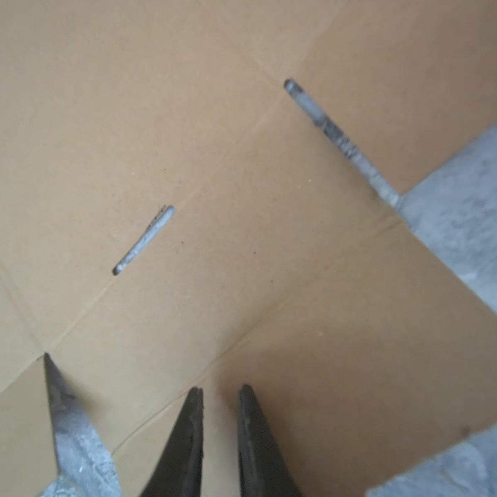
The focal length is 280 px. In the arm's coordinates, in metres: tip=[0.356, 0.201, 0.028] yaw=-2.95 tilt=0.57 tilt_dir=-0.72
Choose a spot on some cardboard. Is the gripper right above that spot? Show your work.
Cardboard: at (96, 112)
Where the gripper would land: (227, 384)
Error right in the image: about -0.058 m
Error up in the image: about 0.102 m
Image right, in the arm's axes = (cos(yaw), sin(yaw)) = (cos(-2.95), sin(-2.95)) = (-0.982, -0.190)
Image up, in the arm's axes = (-sin(yaw), cos(yaw)) = (0.190, -0.982)
Move = error right * image right + error up * image up = -0.058 * (-0.982, -0.190) + 0.102 * (0.190, -0.982) = (0.076, -0.089) m
New position = tip + move = (0.356, 0.201) + (0.076, -0.089) = (0.432, 0.112) m
Distance to move = sqrt(0.076^2 + (-0.089)^2) = 0.117 m
Lined up (within 0.02 m)? 0.117 >= 0.02, so no
